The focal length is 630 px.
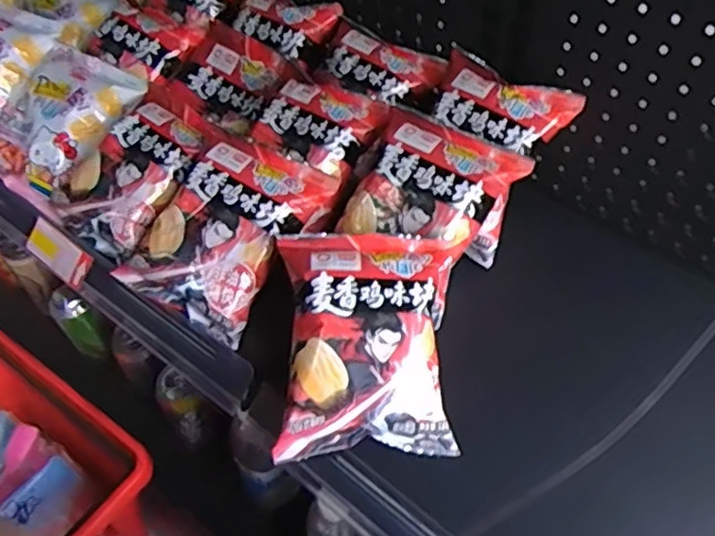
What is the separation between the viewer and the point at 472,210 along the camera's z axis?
1.761 feet

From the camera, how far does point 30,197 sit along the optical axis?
65.0cm

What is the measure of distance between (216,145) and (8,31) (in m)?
0.335

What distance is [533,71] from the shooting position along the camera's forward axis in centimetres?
58.0

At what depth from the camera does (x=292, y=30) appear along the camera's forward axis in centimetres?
68.6

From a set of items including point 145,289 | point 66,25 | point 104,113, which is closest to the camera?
point 145,289

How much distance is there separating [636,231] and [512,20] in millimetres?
232

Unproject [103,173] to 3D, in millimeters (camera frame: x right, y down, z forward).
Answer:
(-244, -91, 599)

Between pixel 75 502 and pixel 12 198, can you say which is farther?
pixel 75 502

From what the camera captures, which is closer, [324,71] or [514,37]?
[514,37]

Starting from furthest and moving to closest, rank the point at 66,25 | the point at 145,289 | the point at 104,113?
the point at 66,25, the point at 104,113, the point at 145,289

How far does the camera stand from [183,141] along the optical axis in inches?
23.58

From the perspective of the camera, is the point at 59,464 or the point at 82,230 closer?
the point at 82,230

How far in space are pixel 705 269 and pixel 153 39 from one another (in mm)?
619

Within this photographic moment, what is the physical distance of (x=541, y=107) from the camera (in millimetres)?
572

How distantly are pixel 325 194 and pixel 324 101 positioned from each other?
10.4cm

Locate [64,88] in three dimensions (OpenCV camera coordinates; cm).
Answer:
(-30.9, -18.9, 65.7)

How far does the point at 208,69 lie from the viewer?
0.698 meters

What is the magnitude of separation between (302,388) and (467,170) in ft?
0.742

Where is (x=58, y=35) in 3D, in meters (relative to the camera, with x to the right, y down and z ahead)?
(-0.348, -0.270, 0.724)

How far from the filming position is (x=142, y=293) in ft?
1.870

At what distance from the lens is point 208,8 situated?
2.397ft

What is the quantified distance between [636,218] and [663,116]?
0.376 feet
